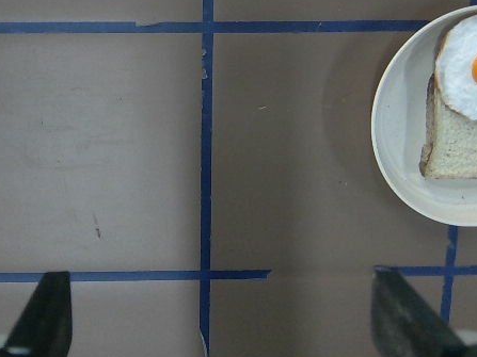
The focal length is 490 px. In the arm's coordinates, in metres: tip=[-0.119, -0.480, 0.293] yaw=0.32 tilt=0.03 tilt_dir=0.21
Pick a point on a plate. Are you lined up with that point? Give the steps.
Plate: at (471, 203)
Spot straight below the gripper: (186, 130)
Error right in the picture ≈ 0.265 m
Error up in the picture ≈ -0.073 m
Picture right, in the arm's axes = (cos(yaw), sin(yaw)) = (cos(0.32), sin(0.32)) = (0.949, 0.315)
Picture up, in the arm's axes = (-sin(yaw), cos(yaw)) = (-0.315, 0.949)
Move = error right × picture right + error up × picture up = 0.265 × (0.949, 0.315) + (-0.073) × (-0.315, 0.949) = (0.274, 0.014) m
Target = tip + move = (-0.119, -0.480) + (0.274, 0.014) = (0.155, -0.466) m
Length of the move = √(0.274² + 0.014²) = 0.274 m
Lined up (within 0.02 m)? 0.274 ≥ 0.02, so no
